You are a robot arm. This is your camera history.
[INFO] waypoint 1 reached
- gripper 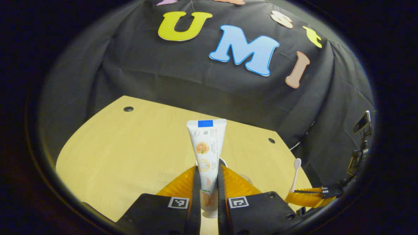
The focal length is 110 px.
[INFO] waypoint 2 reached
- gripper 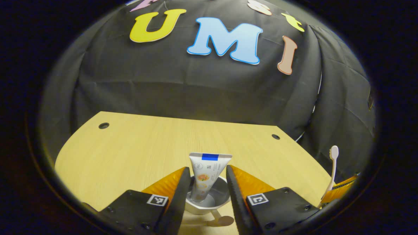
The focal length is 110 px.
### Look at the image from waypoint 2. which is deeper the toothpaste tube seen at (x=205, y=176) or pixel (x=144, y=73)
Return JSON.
{"value": "pixel (x=144, y=73)"}

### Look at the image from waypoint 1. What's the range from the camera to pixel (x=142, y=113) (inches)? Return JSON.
{"value_in": 20.5}

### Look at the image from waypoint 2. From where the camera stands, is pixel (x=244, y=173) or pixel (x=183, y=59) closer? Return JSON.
{"value": "pixel (x=244, y=173)"}

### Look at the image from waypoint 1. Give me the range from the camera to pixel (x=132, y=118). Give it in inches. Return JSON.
{"value_in": 18.1}

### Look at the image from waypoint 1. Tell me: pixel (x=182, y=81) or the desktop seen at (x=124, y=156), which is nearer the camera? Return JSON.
{"value": "desktop seen at (x=124, y=156)"}

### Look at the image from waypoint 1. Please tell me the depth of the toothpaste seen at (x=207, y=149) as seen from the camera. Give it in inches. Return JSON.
{"value_in": 3.9}

